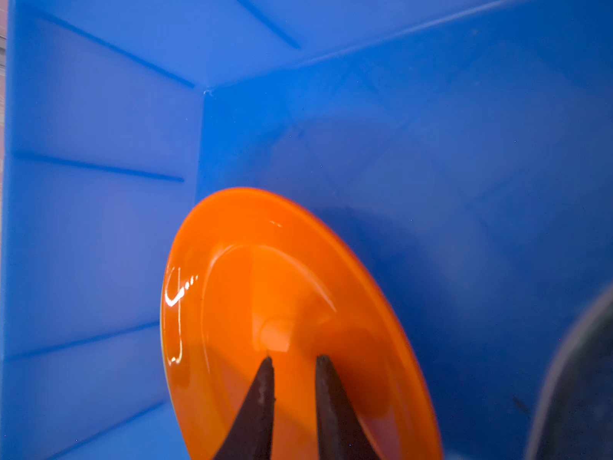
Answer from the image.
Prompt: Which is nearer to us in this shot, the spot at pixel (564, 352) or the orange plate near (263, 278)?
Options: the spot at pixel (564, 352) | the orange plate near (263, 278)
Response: the spot at pixel (564, 352)

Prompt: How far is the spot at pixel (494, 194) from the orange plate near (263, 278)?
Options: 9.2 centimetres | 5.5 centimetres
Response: 9.2 centimetres

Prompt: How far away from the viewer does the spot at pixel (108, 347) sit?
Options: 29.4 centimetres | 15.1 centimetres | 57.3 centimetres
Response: 15.1 centimetres

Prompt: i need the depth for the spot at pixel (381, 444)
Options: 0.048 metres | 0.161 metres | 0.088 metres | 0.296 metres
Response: 0.088 metres

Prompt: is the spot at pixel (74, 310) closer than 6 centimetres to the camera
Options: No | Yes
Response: No

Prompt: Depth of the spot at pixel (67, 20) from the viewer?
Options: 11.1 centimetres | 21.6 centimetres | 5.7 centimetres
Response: 11.1 centimetres

